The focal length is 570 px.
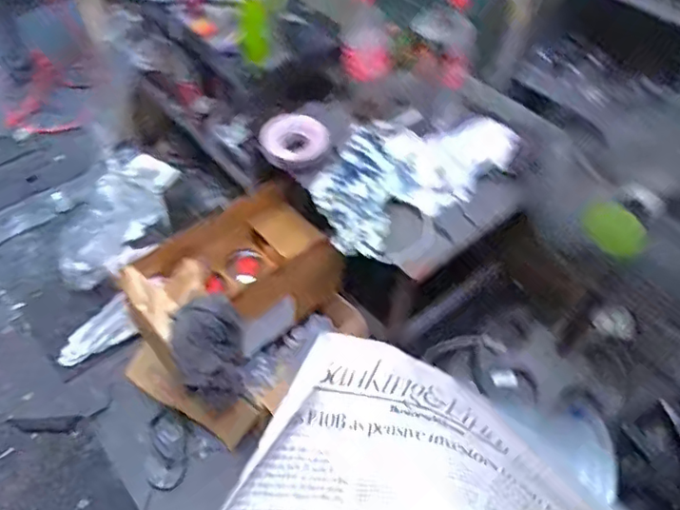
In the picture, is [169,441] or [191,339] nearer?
[191,339]

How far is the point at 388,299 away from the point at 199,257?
18.95 inches

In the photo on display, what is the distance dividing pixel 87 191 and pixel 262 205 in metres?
0.730

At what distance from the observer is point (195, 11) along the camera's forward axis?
1.353 m

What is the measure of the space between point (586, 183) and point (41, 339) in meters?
1.405

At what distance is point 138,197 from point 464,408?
1.432 m

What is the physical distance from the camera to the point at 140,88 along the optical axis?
5.748 feet

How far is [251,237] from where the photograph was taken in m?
1.411

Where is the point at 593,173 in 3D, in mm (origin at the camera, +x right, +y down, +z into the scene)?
(497, -159, 1135)

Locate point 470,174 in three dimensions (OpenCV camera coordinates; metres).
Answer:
(0.275, -0.170, 1.219)

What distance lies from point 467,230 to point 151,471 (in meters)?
0.902

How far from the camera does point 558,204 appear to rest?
1.180m

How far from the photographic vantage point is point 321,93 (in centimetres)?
141.8

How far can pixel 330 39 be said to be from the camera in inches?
52.58

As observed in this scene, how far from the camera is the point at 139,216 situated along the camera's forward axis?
171.6 cm

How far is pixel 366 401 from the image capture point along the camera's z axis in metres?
0.494

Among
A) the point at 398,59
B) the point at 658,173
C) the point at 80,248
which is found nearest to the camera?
the point at 658,173

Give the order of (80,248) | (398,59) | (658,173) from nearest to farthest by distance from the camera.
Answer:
(658,173), (398,59), (80,248)

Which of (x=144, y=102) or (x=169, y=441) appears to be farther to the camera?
(x=144, y=102)

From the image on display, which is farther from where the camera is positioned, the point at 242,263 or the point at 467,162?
the point at 242,263

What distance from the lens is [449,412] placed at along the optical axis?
0.478 meters

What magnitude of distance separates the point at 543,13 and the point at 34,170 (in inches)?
66.11

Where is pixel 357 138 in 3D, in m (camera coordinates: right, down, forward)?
(0.037, -0.252, 1.244)
